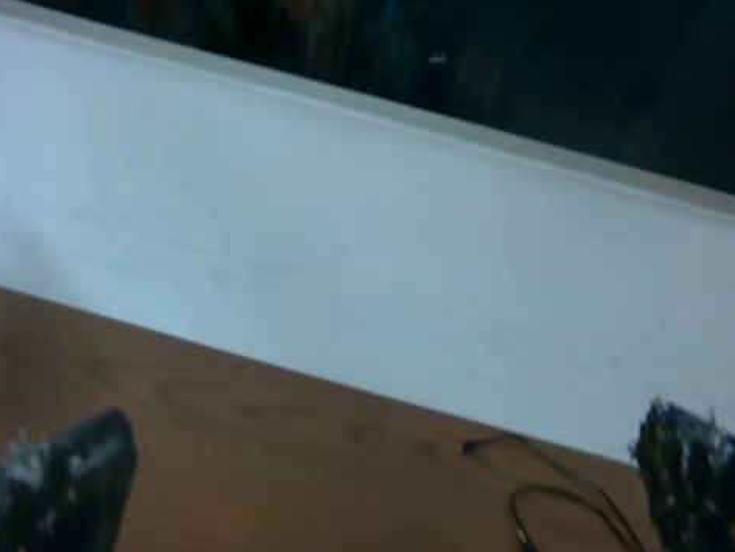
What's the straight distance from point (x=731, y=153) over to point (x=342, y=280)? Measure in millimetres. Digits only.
523
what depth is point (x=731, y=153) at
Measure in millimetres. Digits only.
629
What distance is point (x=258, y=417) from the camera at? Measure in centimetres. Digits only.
61.3
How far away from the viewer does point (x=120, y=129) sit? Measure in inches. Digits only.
24.4
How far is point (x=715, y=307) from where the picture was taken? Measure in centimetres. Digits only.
61.6
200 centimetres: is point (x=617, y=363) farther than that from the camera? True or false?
false
